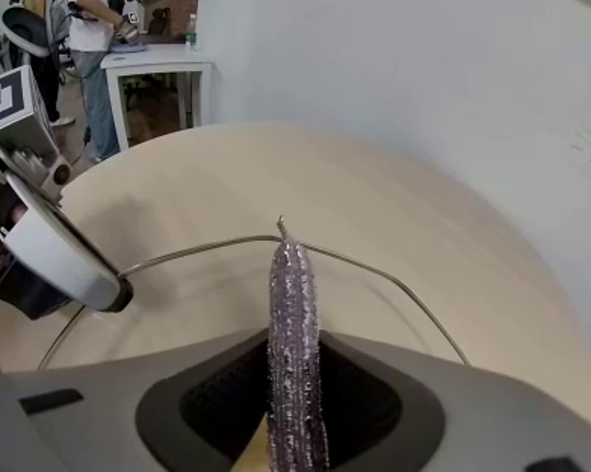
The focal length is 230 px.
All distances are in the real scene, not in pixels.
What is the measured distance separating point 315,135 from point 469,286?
472mm

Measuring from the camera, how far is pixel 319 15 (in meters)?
0.665

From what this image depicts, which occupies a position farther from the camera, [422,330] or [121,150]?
[121,150]

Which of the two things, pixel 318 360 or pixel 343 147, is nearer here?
pixel 318 360

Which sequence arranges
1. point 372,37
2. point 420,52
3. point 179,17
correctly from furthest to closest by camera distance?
point 179,17 > point 372,37 > point 420,52

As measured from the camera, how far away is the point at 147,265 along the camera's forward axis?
0.226 meters

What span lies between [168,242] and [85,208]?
14.4cm

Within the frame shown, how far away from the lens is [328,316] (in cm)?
23.7

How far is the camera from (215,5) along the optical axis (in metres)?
0.857

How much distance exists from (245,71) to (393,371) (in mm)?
1547

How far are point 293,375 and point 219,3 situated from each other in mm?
1583

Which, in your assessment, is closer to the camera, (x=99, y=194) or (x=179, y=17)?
(x=99, y=194)

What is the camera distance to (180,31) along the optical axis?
6.212ft

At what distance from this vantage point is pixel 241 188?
0.345m

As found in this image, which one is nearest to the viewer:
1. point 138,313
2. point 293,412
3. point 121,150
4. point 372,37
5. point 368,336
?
point 293,412

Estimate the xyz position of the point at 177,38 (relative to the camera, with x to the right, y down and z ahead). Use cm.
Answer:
(-128.3, -207.0, 175.3)

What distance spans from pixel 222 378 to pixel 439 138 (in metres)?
0.736

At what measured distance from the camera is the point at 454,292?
287 mm

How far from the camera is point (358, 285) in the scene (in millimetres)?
272

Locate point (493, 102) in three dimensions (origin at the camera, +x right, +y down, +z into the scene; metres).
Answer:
(0.504, -0.325, 0.405)

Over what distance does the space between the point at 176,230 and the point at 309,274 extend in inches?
8.85

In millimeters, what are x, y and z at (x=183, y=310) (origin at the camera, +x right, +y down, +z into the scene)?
(-108, 75, 208)

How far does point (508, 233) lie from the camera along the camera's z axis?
1.434ft
